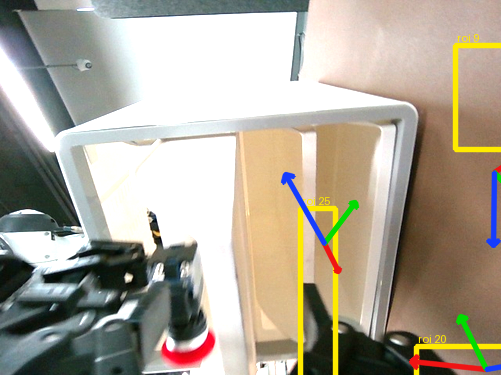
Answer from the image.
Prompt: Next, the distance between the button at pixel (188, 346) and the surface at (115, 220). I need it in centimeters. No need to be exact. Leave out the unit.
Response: 17

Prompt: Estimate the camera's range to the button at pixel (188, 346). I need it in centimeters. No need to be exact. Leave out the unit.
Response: 20

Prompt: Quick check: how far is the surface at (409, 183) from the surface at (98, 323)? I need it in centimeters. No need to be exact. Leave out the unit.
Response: 27

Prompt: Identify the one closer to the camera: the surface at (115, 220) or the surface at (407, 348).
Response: surface at (407, 348)

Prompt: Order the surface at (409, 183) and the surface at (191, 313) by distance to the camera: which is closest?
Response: surface at (191, 313)

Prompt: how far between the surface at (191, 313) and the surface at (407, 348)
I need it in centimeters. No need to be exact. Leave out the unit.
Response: 13

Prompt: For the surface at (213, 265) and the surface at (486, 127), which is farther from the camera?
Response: surface at (486, 127)

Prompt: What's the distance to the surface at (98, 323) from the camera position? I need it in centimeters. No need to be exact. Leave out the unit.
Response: 18

